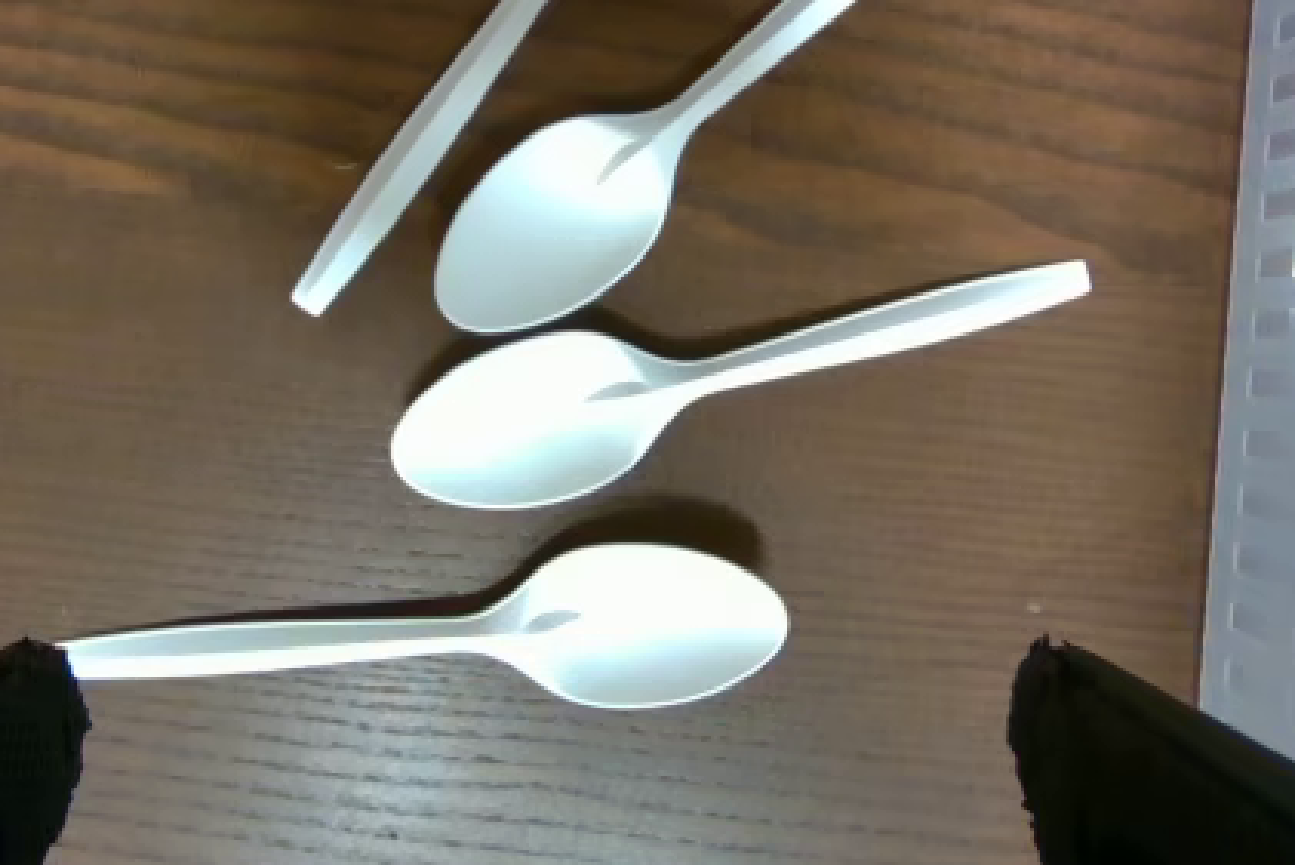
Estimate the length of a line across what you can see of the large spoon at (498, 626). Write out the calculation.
Actual span ~ 14.0 cm
Endpoints: (173, 626), (785, 626)
Apparent span = 785 - 173 = 612 px
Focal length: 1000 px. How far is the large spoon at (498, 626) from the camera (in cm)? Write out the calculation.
Distance from the camera = focal length * actual span / apparent span = 1000 * 14.0 / 612 = 22.9 cm
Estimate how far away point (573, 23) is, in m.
0.233
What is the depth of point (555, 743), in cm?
23.4
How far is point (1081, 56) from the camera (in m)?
0.237
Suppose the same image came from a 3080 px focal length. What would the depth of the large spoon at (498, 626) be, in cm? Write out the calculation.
Distance from the camera = focal length * actual span / apparent span = 3080 * 14.0 / 612 = 70.5 cm
